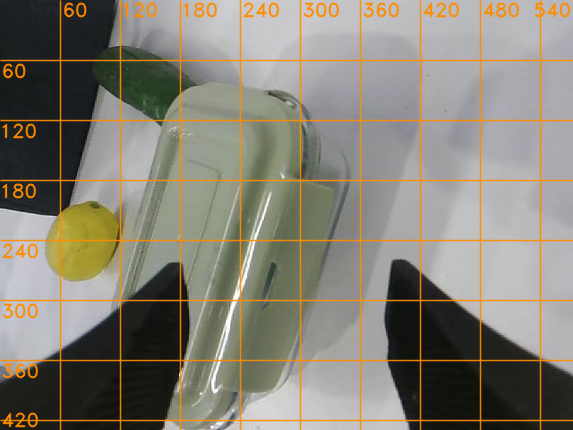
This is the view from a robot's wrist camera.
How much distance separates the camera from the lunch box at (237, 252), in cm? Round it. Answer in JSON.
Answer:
{"result_cm": 17}
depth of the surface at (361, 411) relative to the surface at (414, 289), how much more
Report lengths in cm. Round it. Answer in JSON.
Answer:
{"result_cm": 10}
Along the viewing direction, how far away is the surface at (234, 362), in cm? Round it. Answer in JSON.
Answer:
{"result_cm": 17}
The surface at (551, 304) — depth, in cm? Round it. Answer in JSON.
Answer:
{"result_cm": 15}
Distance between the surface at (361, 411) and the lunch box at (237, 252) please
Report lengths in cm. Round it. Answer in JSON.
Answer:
{"result_cm": 9}
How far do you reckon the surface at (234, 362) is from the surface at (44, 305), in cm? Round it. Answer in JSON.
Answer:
{"result_cm": 37}
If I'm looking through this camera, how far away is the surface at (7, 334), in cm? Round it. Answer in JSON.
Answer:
{"result_cm": 52}
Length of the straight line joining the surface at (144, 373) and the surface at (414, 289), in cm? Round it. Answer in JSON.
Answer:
{"result_cm": 6}
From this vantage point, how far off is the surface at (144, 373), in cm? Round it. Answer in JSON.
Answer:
{"result_cm": 9}
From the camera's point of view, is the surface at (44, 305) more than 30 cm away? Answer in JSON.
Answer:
{"result": true}
